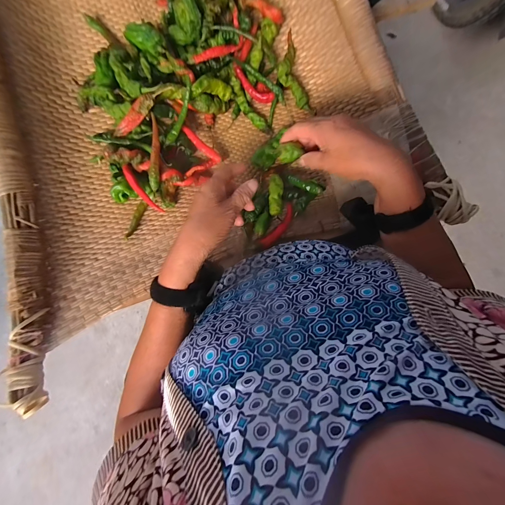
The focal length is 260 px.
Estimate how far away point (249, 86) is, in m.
0.434
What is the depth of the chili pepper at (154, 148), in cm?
40.2
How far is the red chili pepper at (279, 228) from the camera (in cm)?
41.1
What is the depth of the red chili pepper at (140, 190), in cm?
40.6
